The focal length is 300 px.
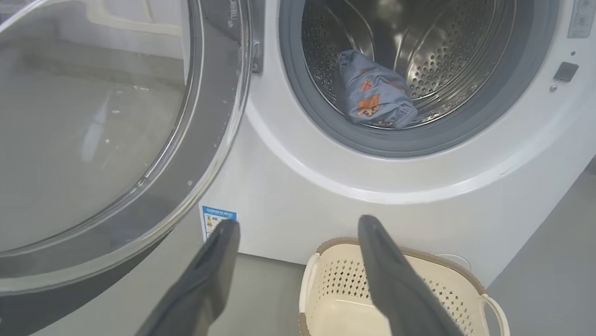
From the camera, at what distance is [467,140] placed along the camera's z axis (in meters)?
0.413

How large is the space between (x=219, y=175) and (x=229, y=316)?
239mm

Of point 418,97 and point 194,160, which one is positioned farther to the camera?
point 418,97

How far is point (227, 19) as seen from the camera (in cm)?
30.0

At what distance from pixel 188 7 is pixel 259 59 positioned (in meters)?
0.144

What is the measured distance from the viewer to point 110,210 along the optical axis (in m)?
0.250

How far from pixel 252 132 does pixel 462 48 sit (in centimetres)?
33.6

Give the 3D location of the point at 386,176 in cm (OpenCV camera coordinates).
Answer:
(13.9, 1.4, 46.2)

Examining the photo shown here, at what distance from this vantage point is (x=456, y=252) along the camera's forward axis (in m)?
0.503

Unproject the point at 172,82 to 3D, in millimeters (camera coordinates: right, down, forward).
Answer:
(-111, -76, 270)

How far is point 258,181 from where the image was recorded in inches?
19.09

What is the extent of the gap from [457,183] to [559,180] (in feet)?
0.440

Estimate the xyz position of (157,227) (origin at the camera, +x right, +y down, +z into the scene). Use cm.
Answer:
(-9.9, 4.2, 21.4)

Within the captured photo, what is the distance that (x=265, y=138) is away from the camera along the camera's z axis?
0.443m

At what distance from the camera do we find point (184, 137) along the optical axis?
29.3 centimetres

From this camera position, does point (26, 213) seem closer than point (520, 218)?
Yes

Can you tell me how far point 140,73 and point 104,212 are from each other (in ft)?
0.386

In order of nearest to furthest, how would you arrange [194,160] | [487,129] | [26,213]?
[26,213], [194,160], [487,129]

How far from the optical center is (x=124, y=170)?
263mm

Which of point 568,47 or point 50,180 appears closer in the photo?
point 50,180

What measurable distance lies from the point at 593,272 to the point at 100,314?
3.378 ft

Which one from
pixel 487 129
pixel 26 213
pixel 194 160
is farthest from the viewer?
pixel 487 129

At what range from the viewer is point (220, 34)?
0.292 metres
